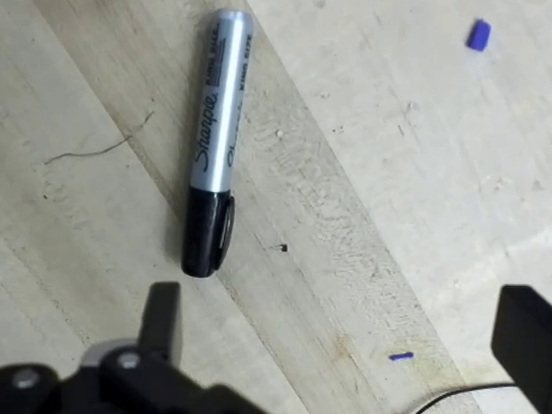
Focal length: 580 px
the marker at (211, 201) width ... 0.020 metres.
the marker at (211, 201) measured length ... 0.137 metres.
